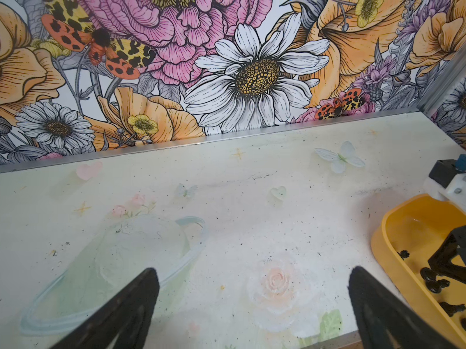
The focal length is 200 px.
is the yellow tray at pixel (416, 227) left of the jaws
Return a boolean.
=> false
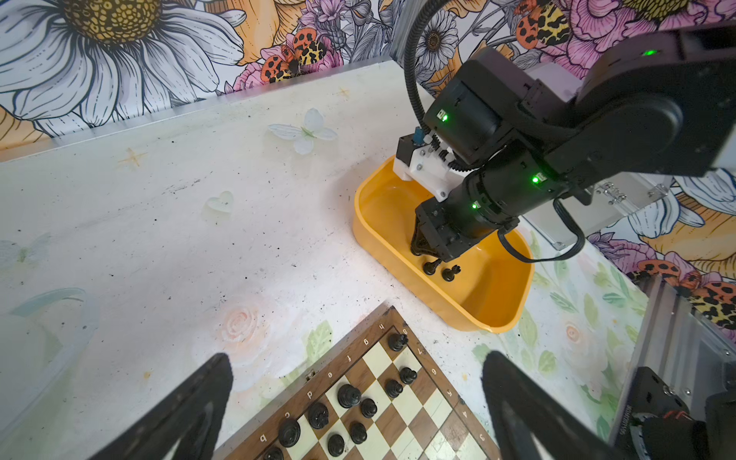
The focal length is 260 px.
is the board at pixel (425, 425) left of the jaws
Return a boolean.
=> false
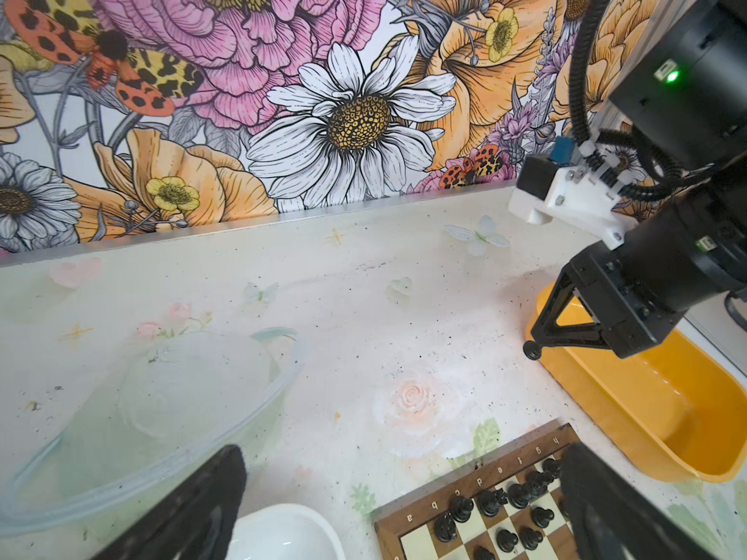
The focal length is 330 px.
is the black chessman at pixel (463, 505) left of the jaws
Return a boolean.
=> false
